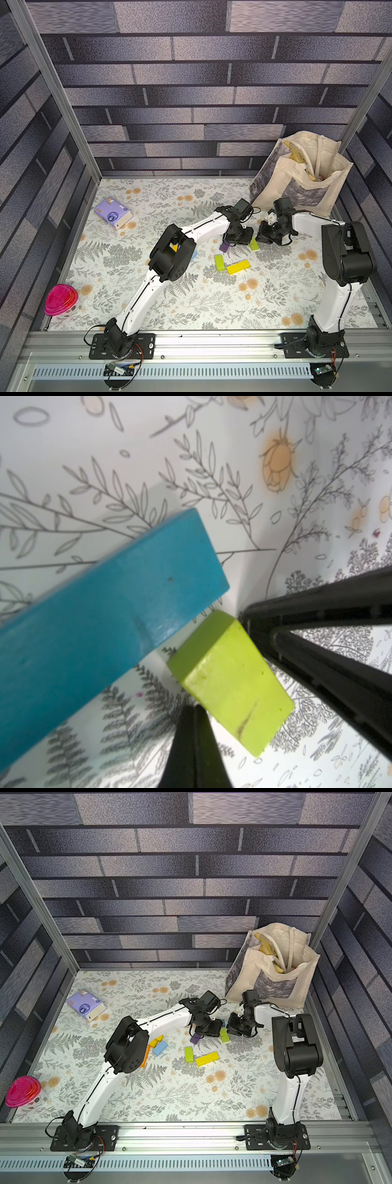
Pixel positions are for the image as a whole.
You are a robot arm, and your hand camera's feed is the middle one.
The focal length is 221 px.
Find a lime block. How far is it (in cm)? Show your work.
Pixel: (228, 684)
Edges: (208, 712), (262, 656)
Size in pixels = √((262 − 208)² + (712 − 656)²) = 78 px
Physical size ≈ 2.9 cm
Depth = focal length × physical size ÷ size in pixels = 221 × 2.9 ÷ 78 = 8.2 cm
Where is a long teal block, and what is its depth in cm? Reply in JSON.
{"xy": [63, 640], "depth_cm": 5.7}
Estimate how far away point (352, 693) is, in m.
0.075
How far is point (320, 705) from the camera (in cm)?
14.3
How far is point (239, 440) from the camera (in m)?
0.085
